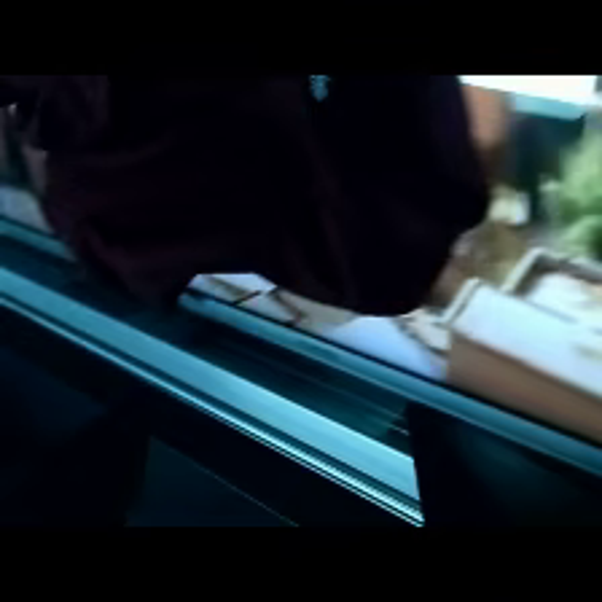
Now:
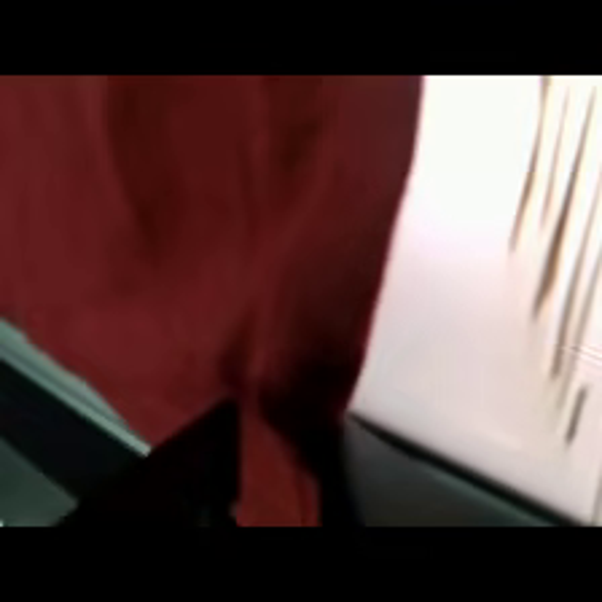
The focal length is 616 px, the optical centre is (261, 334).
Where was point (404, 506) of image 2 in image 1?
on the gripper
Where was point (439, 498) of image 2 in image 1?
on the gripper
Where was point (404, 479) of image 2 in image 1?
on the gripper
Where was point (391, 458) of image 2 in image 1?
on the gripper
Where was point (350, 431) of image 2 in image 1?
on the gripper
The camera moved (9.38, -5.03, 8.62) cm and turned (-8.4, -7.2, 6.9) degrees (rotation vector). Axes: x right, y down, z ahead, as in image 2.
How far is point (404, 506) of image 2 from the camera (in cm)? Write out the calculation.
Same point in image 1: it moves with the camera, so can't triangulate
Depth ≈ 10.6 cm
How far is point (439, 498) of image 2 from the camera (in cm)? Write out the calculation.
Same point in image 1: it moves with the camera, so can't triangulate
Depth ≈ 10.9 cm
